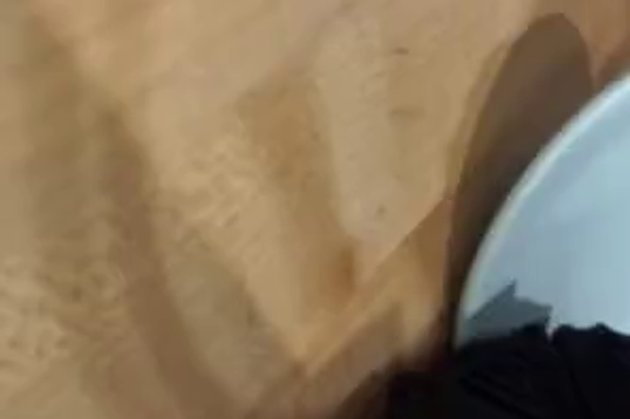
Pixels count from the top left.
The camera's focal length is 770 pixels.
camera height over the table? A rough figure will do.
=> 0.07 m
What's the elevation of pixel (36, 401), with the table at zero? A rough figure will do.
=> 0.00 m
